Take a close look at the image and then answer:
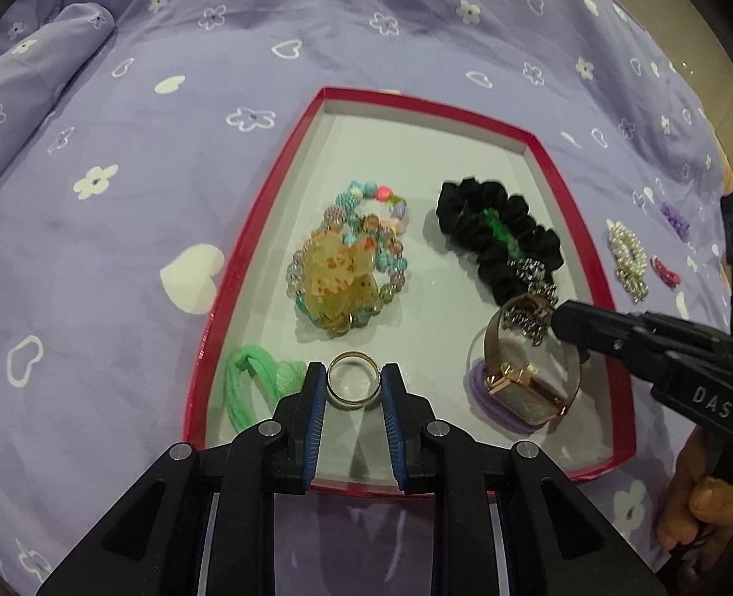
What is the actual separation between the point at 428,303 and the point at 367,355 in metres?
0.045

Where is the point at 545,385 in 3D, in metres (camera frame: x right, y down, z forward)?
(0.079, 0.038, 0.112)

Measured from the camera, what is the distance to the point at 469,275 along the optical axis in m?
0.167

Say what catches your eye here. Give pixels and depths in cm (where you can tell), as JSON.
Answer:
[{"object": "red clip", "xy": [664, 271]}, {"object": "silver chain", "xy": [530, 268]}, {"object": "black scrunchie", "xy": [521, 210], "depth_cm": 15.8}, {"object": "purple clip", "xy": [674, 218]}, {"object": "purple hair tie", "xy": [486, 400]}, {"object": "gold ring", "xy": [354, 403]}]

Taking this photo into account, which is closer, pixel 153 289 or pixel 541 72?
pixel 153 289

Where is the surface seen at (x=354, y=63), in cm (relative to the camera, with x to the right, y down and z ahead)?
(-1.0, -26.4, 26.2)

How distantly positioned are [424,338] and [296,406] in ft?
0.253

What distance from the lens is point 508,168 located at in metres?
0.233

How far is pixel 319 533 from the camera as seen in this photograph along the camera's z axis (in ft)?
0.306

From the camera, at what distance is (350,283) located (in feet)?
0.412

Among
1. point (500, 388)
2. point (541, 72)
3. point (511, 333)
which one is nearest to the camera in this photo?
point (500, 388)

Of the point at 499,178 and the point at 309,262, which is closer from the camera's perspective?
the point at 309,262

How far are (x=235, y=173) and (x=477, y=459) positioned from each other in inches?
7.94

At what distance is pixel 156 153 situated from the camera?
171mm

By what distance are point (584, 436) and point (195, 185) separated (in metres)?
0.284

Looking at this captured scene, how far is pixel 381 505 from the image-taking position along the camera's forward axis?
0.103 metres

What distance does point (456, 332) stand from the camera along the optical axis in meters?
0.148

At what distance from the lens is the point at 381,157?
0.689 feet
